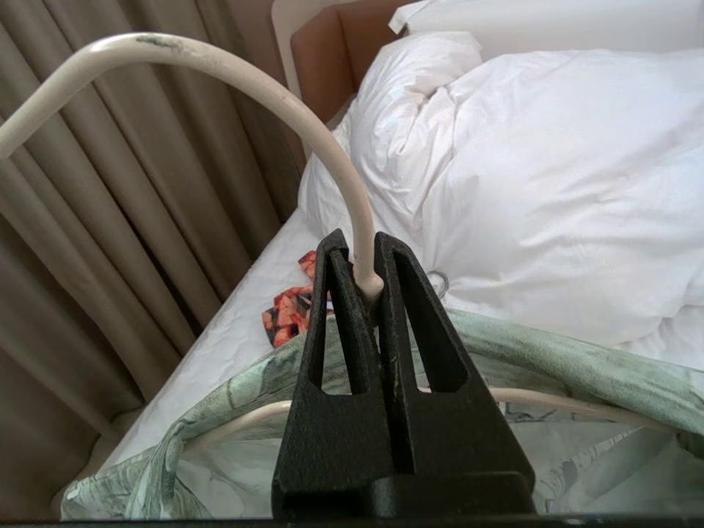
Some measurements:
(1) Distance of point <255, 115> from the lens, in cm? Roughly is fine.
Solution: I'd say 202 centimetres.
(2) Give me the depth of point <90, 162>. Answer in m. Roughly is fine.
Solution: That's 1.49 metres.
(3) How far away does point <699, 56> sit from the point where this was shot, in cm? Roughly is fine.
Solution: About 86 centimetres from the camera.
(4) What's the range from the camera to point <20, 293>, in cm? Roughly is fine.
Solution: Looks like 146 centimetres.
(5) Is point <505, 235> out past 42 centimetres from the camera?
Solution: yes
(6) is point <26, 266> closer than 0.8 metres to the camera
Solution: no
